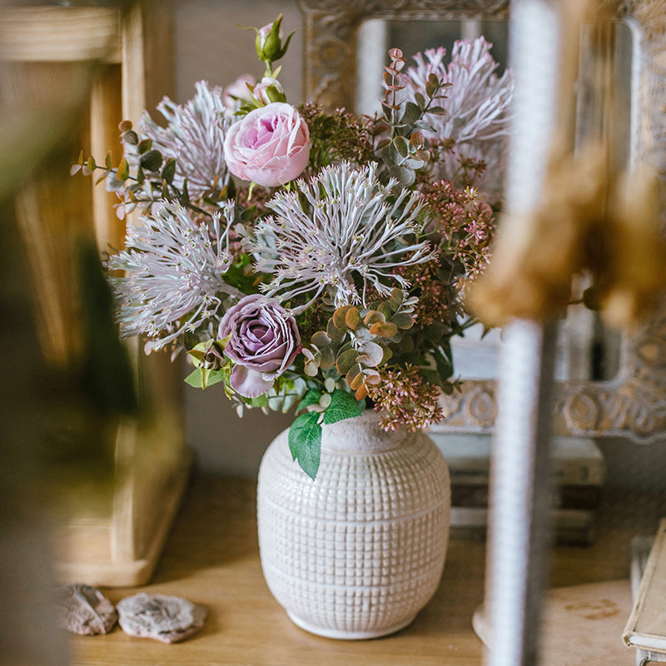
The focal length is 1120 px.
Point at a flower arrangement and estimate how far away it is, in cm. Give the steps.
Location: (312, 236)
Endpoints: (119, 323), (502, 150)
Span in the image = sqrt((502 - 119)**2 + (323 - 150)**2) = 420 px
Actual span ~ 36.3 cm
Depth = focal length * actual span / span in the image = 1120 * 36.3 / 420 = 96.8 cm
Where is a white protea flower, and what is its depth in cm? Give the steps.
Location: (339, 237)
Endpoints: (257, 262), (417, 214)
Span in the image = sqrt((417 - 257)**2 + (262 - 214)**2) = 167 px
Actual span ~ 13.8 cm
Depth = focal length * actual span / span in the image = 1120 * 13.8 / 167 = 92.6 cm
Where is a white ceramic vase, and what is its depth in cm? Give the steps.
Location: (354, 529)
Endpoints: (329, 637), (377, 417)
Span in the image = sqrt((377 - 329)**2 + (637 - 417)**2) = 225 px
Actual span ~ 20.7 cm
Depth = focal length * actual span / span in the image = 1120 * 20.7 / 225 = 103.0 cm
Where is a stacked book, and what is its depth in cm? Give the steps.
Location: (564, 494)
Endpoints: (450, 475), (600, 494)
Span in the image = sqrt((600 - 450)**2 + (494 - 475)**2) = 151 px
Actual span ~ 16.6 cm
Depth = focal length * actual span / span in the image = 1120 * 16.6 / 151 = 123.1 cm
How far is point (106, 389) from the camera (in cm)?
61.9
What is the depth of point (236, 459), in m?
1.444
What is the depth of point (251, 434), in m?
1.435
